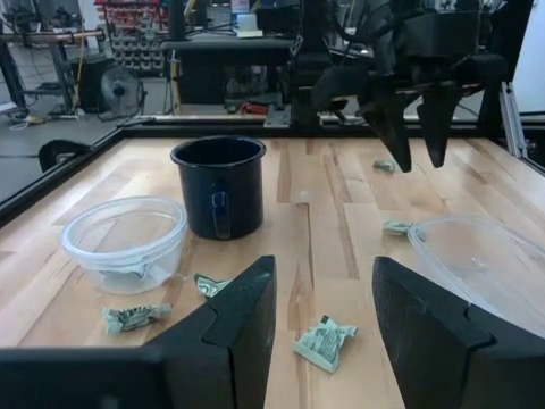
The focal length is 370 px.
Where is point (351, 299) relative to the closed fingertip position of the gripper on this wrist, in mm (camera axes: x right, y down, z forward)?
(56, 66, 222)

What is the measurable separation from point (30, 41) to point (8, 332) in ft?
12.691

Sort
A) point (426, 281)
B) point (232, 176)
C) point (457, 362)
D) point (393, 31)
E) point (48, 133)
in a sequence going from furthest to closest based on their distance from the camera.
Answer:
point (48, 133) → point (232, 176) → point (393, 31) → point (426, 281) → point (457, 362)

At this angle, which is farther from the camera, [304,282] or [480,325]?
[304,282]

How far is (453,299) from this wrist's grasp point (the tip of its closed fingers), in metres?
0.040

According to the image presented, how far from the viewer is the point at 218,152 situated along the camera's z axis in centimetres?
45.6

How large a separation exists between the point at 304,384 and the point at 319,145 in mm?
478

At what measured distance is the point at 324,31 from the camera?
24.36 inches

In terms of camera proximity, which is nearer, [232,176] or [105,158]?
[232,176]

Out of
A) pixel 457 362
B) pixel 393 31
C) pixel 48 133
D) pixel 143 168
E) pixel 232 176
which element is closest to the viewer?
pixel 457 362

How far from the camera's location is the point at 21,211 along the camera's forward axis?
48.5 centimetres

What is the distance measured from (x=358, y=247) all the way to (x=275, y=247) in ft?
0.300

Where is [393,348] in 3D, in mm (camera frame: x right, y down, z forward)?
(30, 35, 88)

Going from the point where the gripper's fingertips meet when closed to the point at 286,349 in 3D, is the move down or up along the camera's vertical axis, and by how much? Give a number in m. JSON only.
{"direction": "down", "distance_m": 0.092}

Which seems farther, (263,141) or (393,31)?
(263,141)

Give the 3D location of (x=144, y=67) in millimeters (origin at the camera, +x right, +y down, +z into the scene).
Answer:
(-1239, -1332, 3647)

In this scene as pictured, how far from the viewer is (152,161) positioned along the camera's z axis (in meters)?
0.627

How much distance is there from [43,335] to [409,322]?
0.327 metres

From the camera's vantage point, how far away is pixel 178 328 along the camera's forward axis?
0.065 metres

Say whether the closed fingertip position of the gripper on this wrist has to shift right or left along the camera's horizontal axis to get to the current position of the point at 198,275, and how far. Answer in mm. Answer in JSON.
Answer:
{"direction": "left", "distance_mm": 88}

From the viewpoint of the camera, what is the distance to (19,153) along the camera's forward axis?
2781mm

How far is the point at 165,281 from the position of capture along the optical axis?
0.360 metres

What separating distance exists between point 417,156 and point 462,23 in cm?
37.4

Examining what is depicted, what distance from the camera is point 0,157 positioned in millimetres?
2723

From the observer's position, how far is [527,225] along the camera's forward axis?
0.428 m

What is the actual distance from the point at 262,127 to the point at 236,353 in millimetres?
694

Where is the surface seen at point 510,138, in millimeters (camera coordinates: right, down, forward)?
(433, -121, 643)
